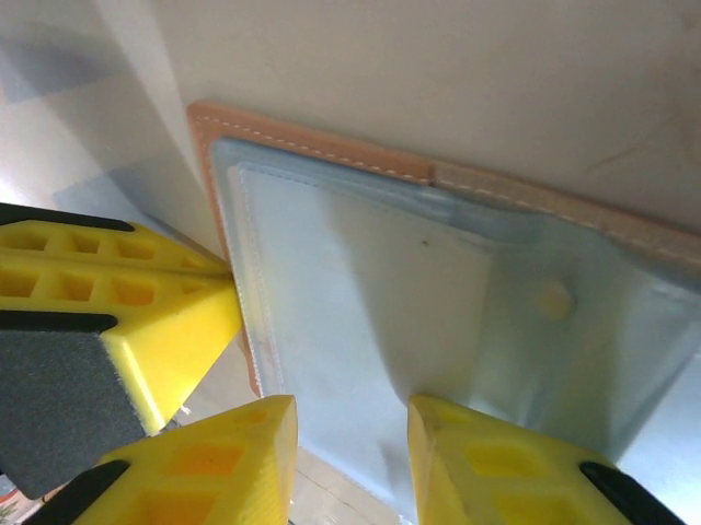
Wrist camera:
Question: Could you check which is nearer to the camera, pixel x=209, y=337 or pixel x=577, y=195? Answer in JSON.
Answer: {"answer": "pixel x=577, y=195"}

Question: Determine whether the small round snap stud at x=551, y=298 is positioned farther from the camera than pixel x=83, y=304. Answer in JSON.
Answer: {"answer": false}

Question: How far off is pixel x=328, y=58 from whoever took this picture in cm? Answer in JSON.
Answer: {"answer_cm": 7.0}

Question: How far into the scene is pixel x=267, y=66, counting from the camera in cm? Answer in JSON.
Answer: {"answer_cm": 7.8}

Question: Give me the range from the camera to pixel x=376, y=151. [cm] Answer in JSON.
Answer: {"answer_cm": 7.2}

Question: What's the straight distance from pixel x=202, y=257 over to the small round snap stud at x=551, y=298 in cm? Answer in JSON.
Answer: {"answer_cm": 9.5}

